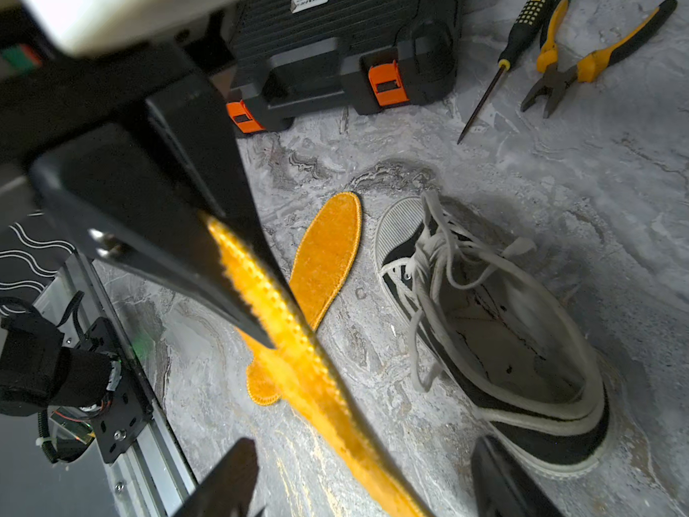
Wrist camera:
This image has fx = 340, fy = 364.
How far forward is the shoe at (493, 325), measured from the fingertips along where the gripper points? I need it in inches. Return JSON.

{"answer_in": 6.4}

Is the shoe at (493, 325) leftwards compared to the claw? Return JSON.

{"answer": false}

